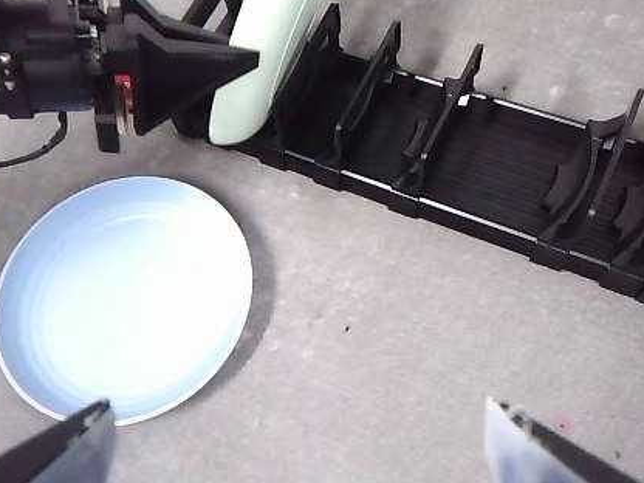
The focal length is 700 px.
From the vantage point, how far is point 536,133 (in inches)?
21.55

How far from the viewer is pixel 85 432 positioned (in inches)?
4.29

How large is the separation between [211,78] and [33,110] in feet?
0.344

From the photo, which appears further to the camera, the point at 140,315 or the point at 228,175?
the point at 228,175

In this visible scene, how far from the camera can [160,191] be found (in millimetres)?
555

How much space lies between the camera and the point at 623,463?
0.442 meters

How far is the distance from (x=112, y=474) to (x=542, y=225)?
0.355 meters

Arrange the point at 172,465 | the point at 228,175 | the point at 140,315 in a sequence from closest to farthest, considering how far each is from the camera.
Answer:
the point at 172,465
the point at 140,315
the point at 228,175

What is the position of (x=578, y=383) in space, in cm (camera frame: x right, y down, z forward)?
(17.3, 9.6, 46.9)

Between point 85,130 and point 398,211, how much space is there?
0.939ft

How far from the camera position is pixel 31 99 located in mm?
400

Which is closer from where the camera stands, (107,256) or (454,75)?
(107,256)

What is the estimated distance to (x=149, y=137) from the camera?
0.607 metres

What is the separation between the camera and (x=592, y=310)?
490mm

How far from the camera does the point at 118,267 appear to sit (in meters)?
0.551

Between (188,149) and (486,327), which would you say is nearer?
(486,327)

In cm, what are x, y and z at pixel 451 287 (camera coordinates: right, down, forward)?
(9.5, 3.4, 51.1)

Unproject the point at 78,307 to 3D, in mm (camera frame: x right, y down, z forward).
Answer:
(-190, 51, 541)

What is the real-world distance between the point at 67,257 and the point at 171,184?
0.329 feet

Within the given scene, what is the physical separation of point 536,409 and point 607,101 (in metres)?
0.256

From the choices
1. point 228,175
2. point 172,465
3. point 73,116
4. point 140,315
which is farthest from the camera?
point 73,116

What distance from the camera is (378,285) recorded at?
20.41 inches

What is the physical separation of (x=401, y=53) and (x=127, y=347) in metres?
0.335
